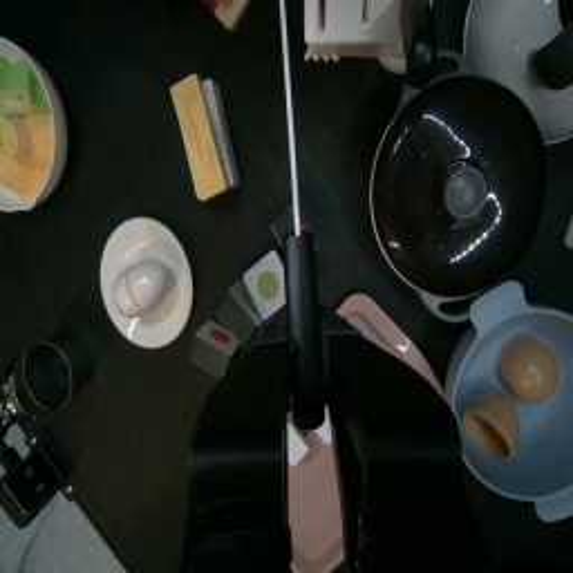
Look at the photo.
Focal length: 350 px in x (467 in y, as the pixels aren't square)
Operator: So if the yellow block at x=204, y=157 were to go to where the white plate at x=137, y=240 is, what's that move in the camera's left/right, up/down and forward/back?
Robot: Left by 7.9 cm, down by 4.8 cm, forward by 5.2 cm
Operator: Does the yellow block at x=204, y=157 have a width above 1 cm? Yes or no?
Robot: Yes
